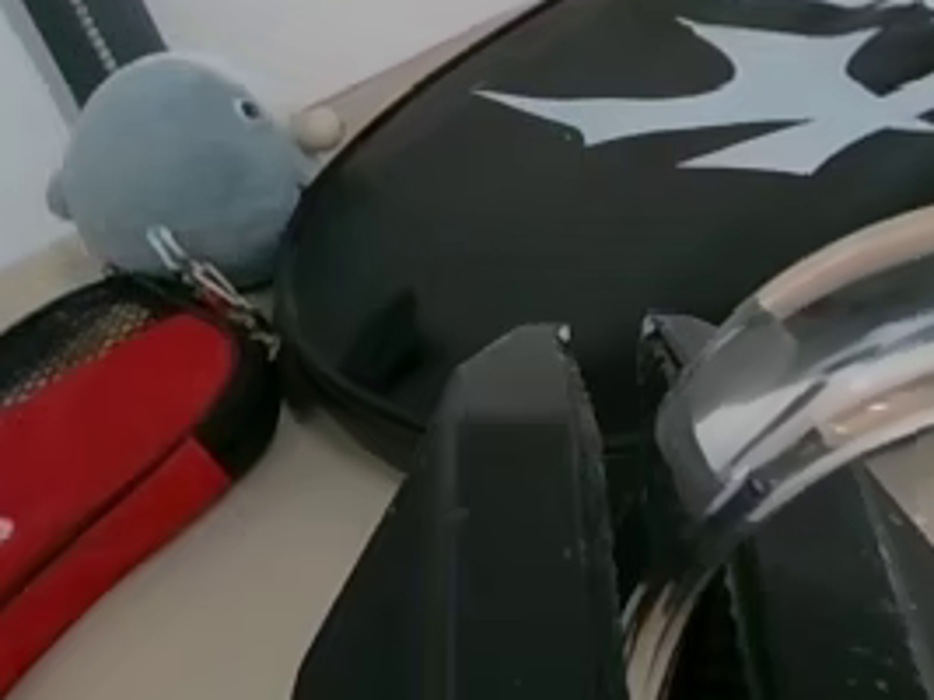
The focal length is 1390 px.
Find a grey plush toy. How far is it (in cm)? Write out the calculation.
Pixel: (176, 169)
Edge pixels: (144, 272), (222, 66)
Apparent span = sqrt((222 - 144)^2 + (272 - 66)^2) = 220 px
Actual span ≈ 6.2 cm
Depth = focal length * actual span / apparent span = 1390 * 6.2 / 220 = 39.2 cm
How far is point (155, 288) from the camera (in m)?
0.388
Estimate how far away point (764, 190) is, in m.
0.312
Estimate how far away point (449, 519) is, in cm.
6.8
